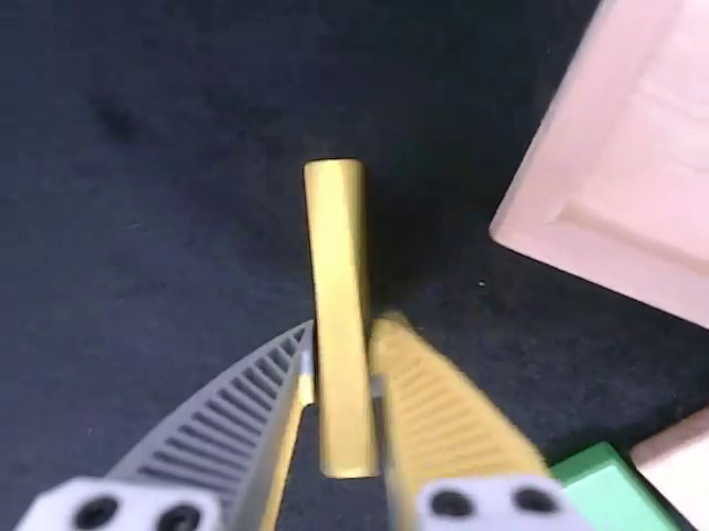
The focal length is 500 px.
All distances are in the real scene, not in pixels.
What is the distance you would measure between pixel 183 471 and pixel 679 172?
0.355 feet

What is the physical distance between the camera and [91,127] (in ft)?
0.380

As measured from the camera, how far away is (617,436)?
13.2 centimetres

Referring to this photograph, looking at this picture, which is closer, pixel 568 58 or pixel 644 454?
pixel 568 58

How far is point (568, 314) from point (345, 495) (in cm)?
8.2

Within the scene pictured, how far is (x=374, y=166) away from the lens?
0.115m

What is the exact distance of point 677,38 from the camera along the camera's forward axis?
0.093 metres

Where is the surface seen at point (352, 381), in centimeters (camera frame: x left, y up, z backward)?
(-0.2, -2.7, -11.1)

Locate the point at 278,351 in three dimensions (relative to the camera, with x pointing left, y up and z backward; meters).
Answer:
(0.014, -0.021, -0.113)

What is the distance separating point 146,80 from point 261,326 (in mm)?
64

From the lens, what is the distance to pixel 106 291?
0.434 ft

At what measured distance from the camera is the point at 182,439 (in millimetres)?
88

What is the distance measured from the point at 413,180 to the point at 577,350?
2.29 inches

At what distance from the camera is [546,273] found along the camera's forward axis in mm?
119

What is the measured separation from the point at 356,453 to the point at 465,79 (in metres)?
0.083

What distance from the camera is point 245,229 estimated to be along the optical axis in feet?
0.396

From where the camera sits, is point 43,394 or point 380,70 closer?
point 380,70

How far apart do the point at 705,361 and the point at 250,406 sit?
0.352ft

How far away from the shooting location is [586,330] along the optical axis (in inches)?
4.80

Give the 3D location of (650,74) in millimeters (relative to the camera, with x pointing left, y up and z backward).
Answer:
(-59, 35, -96)
